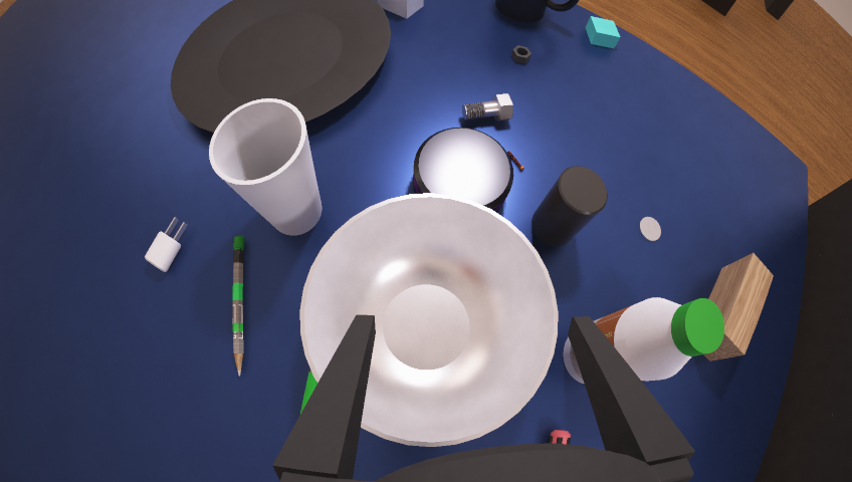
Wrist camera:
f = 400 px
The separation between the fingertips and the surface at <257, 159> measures 0.236 m.
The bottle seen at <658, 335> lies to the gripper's right.
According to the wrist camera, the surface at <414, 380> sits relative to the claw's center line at 0.138 m down.
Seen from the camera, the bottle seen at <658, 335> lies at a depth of 0.196 m.
